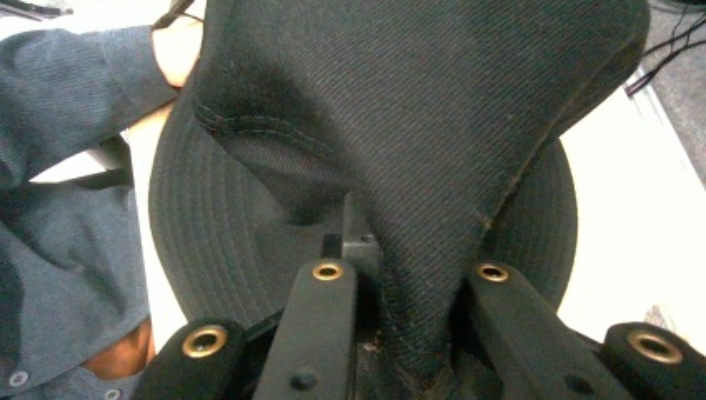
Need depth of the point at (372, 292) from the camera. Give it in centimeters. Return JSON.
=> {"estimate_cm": 8.4}
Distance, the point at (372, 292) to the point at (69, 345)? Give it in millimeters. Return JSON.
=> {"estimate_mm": 399}
